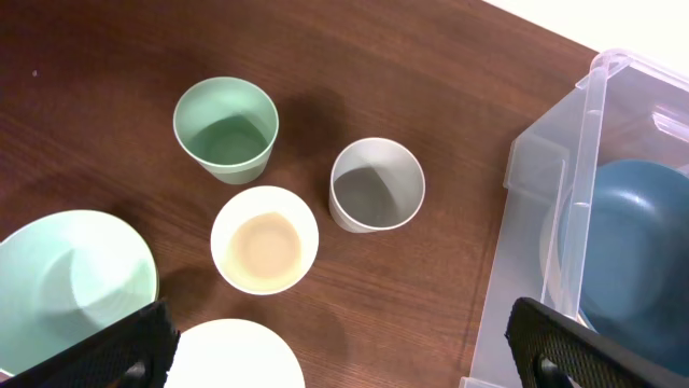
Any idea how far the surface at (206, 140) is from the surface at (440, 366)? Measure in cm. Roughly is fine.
About 31 centimeters.

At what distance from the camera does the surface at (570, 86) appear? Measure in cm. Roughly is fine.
About 46 centimeters.

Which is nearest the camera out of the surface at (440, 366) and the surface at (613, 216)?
The surface at (440, 366).

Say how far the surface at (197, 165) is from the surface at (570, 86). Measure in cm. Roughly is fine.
About 47 centimeters.

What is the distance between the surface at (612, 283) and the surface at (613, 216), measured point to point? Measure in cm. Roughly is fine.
About 7 centimeters.

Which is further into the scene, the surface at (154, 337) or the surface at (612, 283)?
The surface at (612, 283).

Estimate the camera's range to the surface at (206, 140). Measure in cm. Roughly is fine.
About 33 centimeters.

